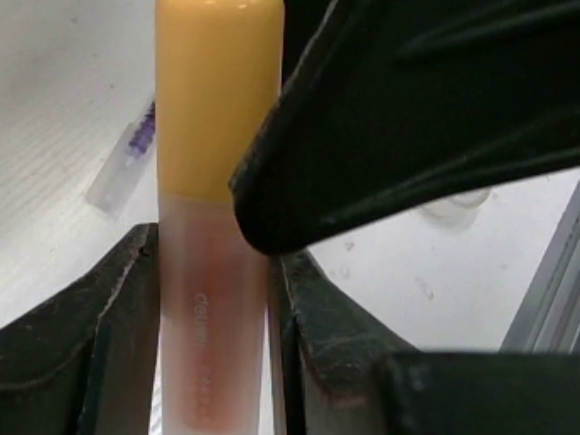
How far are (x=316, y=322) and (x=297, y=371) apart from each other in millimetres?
11

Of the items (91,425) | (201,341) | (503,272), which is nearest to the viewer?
(91,425)

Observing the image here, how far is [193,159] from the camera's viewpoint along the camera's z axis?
0.120 meters

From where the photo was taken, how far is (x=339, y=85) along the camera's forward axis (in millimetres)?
89

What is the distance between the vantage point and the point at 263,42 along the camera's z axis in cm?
11.3

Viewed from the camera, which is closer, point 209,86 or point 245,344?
point 209,86

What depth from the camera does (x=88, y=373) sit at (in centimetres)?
8.0

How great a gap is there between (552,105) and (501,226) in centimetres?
33.0

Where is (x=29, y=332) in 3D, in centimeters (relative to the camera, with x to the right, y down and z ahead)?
(-3.4, 1.5, 8.5)

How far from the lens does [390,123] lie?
0.094m

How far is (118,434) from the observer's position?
0.319 feet

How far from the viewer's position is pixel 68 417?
71 mm

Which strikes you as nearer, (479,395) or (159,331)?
(479,395)

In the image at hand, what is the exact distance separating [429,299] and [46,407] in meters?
0.322

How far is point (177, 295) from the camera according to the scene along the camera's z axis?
13.5 centimetres

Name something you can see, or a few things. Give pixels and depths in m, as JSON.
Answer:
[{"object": "frosted tube", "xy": [203, 263], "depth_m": 0.129}]

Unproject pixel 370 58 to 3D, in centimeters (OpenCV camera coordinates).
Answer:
(1.1, -2.1, 8.9)
